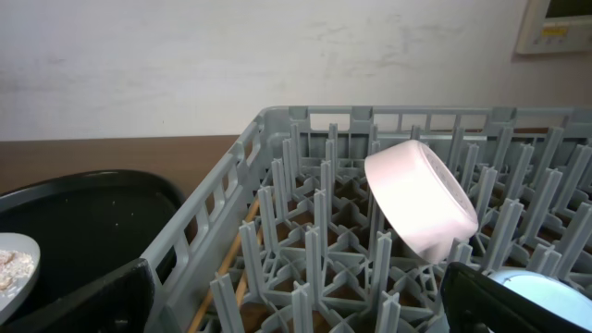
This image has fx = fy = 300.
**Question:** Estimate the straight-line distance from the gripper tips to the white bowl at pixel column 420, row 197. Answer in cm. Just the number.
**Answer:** 18.2

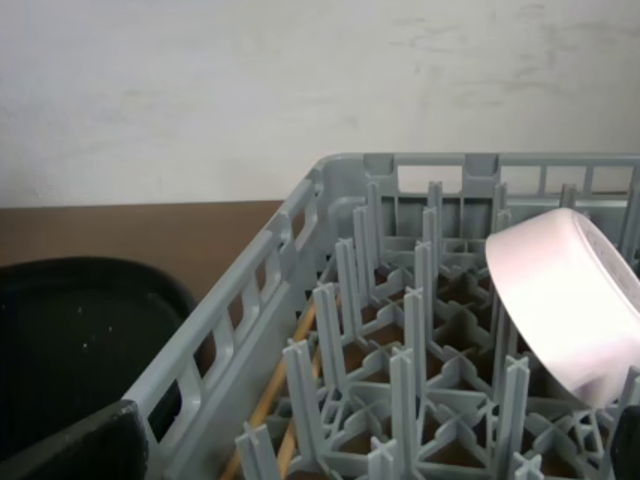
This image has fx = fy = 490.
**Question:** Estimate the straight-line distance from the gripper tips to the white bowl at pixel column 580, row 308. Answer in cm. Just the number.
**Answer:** 18.1

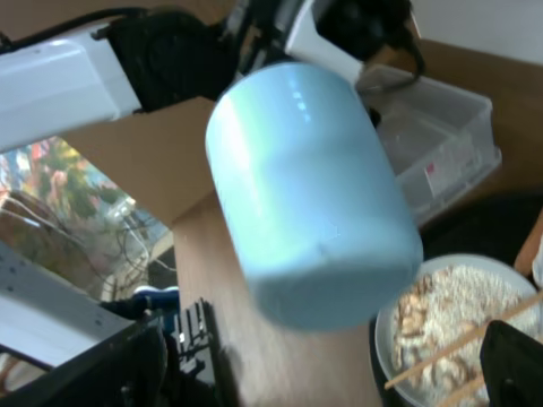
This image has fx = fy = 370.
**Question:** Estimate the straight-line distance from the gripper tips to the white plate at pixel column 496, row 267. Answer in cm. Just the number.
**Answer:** 39.6

